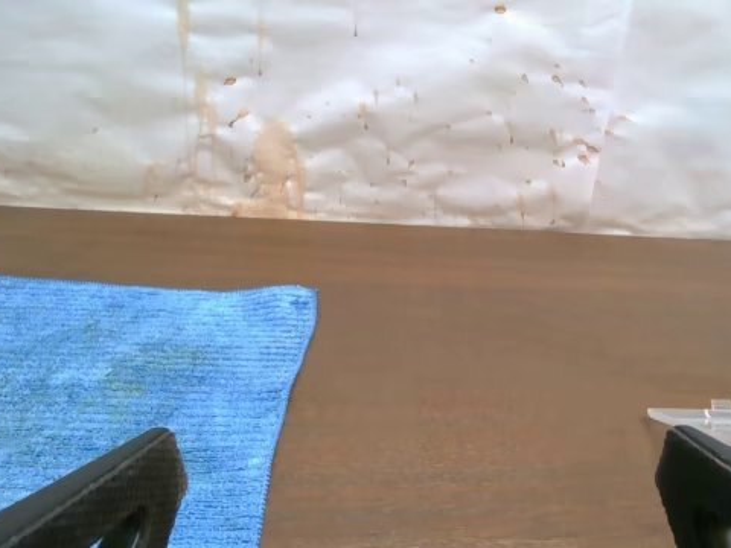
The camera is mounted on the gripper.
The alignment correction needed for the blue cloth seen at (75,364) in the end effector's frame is 25.8 centimetres to the left and 14.5 centimetres down.
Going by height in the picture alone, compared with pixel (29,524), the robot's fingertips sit higher.
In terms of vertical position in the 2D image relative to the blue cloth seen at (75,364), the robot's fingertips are further down.
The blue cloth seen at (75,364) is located 36.0 centimetres from the end effector's fingertips.
